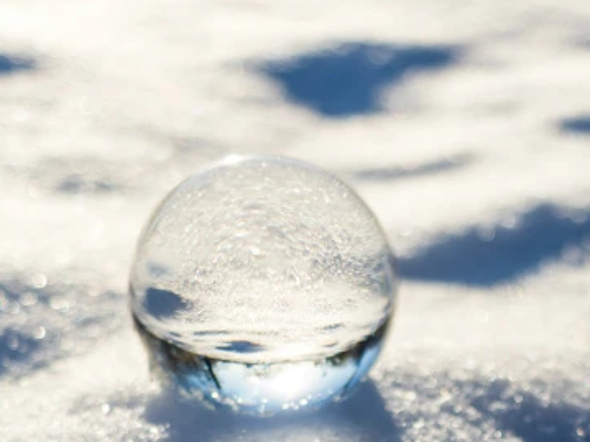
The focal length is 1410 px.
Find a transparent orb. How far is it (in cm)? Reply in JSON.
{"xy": [262, 285], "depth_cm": 42.3}
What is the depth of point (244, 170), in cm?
44.4
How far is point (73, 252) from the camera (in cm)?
54.8
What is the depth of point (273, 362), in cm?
42.5
